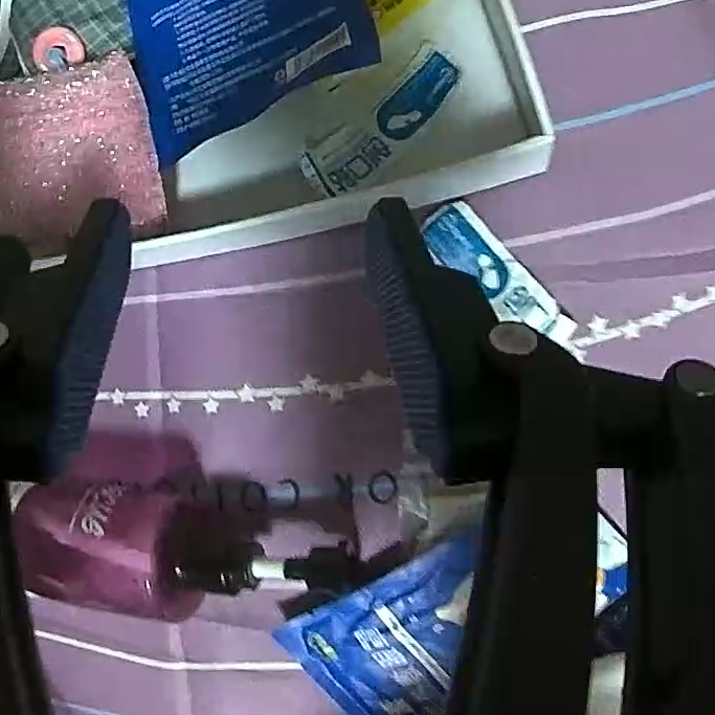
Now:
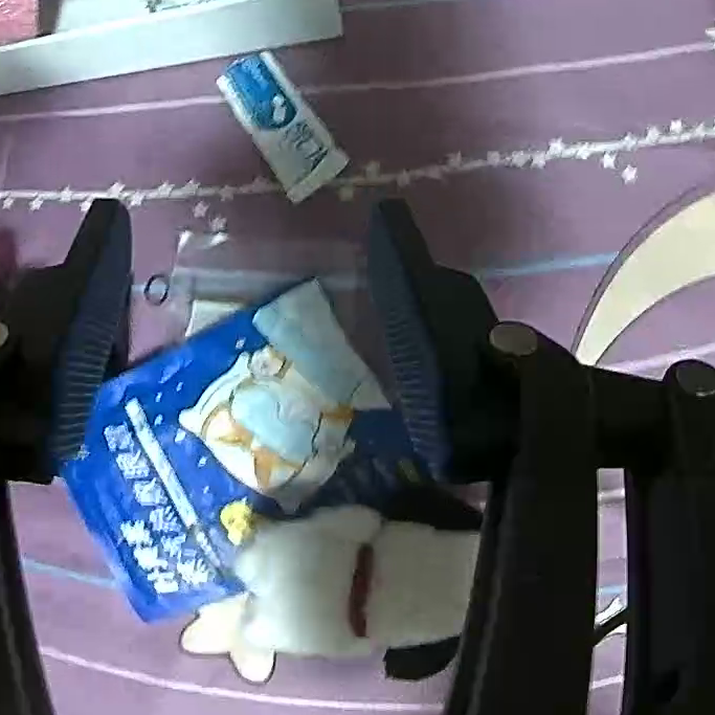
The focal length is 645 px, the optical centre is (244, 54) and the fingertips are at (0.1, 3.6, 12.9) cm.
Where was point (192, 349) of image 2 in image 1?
[440, 548]
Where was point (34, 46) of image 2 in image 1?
[181, 240]
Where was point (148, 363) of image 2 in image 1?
[392, 569]
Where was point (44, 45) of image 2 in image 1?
[195, 238]
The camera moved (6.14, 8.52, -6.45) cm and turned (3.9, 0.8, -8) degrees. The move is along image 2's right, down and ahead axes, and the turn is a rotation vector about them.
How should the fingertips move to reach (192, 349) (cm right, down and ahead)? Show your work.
Match in image 1: (440, 548)
Lens distortion: too large to triangulate
Estimated depth ~ 22.3 cm
Right of the camera ~ -2.0 cm
Down from the camera ~ 11.1 cm
From the fingertips = (right, down, depth) - fingertips = (-2.0, 11.1, 22.3) - (0.1, 3.6, 12.9) = (-2.1, 7.5, 9.4) cm
Between the fingers? no
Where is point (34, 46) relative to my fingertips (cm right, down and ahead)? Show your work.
Match in image 1: (181, 240)
Lens distortion: small
With the camera's turn undone = (181, 240) rotated by (-3.9, -0.8, 8) degrees = (141, 277)
Disparity in y = 277 - 46 = 231 px
Pixels from centre = 277 - 54 = 223 px
Depth = (focal length * move down - pixels from centre * move ahead) / disparity = (645 * 8.52 - 223 * (-6.45)) / 231 = (5495.4 - (-1438.35)) / 231 = 6933.75 / 231 = 30.0 cm
Right of the camera ~ -10.2 cm
Down from the camera ~ -0.4 cm
From the fingertips = (right, down, depth) - fingertips = (-10.2, -0.4, 30.0) - (0.1, 3.6, 12.9) = (-10.3, -4.0, 17.1) cm
Between the fingers? no
